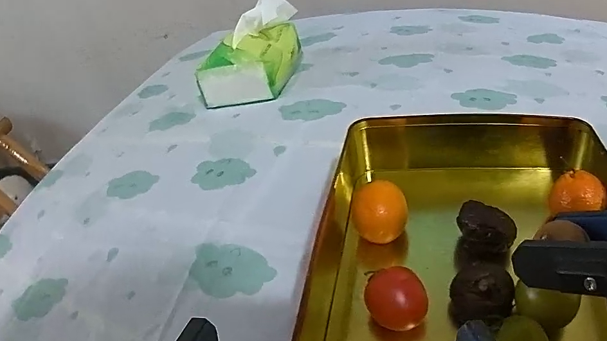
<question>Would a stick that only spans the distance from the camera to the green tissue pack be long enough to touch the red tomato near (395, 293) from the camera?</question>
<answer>yes</answer>
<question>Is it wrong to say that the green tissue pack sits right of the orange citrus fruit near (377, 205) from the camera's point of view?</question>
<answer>yes</answer>
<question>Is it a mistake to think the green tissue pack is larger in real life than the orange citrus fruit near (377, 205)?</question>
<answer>no</answer>
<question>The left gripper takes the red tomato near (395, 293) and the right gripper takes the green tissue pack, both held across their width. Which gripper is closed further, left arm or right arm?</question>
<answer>left arm</answer>
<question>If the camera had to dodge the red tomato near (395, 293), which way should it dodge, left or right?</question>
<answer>left</answer>
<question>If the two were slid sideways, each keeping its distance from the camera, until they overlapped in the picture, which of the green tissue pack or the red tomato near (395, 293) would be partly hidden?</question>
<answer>the green tissue pack</answer>
